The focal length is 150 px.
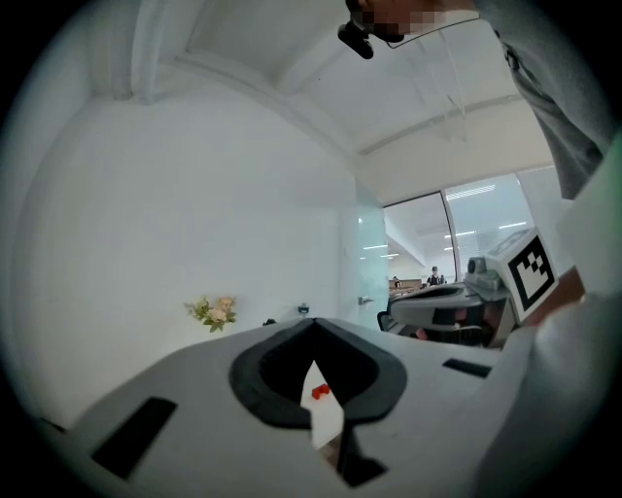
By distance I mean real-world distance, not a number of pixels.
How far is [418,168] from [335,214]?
166.0 cm

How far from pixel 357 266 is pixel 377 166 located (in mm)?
1880

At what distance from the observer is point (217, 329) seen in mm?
440

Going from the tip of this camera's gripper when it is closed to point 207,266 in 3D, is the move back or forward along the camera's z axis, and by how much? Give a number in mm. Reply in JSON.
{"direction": "forward", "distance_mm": 481}

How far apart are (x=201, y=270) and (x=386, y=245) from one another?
2091mm

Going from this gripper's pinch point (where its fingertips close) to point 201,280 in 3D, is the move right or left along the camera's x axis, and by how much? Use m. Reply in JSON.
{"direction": "left", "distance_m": 0.510}

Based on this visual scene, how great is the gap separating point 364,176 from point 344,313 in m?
2.220

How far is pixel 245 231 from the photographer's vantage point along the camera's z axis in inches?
29.09

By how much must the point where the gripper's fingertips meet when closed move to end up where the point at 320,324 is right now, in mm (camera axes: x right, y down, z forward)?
(-2, 3, -9)

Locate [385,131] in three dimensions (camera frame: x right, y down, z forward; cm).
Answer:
(120.3, -192.4, 190.1)

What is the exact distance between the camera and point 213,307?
1.572 ft

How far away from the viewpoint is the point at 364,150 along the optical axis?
2297mm

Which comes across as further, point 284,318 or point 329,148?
point 329,148

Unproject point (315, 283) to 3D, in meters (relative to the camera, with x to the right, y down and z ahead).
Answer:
(0.020, 0.255, 1.031)

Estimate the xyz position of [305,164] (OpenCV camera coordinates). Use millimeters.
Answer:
(-57, -695, 1127)

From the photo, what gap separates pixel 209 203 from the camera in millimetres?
620

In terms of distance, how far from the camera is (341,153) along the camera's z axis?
202.9 cm

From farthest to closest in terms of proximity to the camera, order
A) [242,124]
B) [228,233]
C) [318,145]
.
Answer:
1. [318,145]
2. [242,124]
3. [228,233]

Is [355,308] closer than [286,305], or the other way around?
[286,305]

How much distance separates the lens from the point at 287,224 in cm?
93.0

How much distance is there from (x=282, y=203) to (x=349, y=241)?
76.0 centimetres

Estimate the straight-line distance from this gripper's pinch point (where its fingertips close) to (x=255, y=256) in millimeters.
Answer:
725

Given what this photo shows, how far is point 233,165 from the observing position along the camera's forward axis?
0.716 metres

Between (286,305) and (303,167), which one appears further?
(303,167)

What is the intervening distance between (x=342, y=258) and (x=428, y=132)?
2.477 meters

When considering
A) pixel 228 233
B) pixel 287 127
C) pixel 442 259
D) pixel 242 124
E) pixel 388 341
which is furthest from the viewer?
pixel 442 259

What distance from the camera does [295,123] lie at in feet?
4.405
